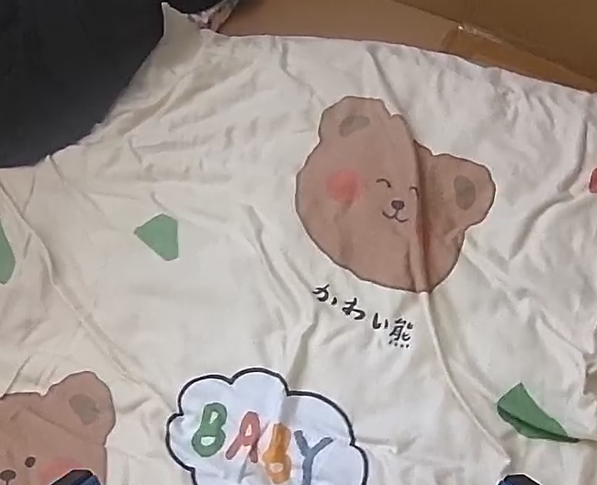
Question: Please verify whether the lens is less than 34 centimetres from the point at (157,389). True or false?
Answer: false

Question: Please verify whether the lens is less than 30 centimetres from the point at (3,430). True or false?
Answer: false

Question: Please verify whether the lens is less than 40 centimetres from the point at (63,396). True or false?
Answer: false

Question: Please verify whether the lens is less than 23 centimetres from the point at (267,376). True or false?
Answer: false

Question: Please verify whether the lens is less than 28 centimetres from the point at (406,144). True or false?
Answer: false

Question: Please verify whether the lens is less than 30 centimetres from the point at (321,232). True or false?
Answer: false

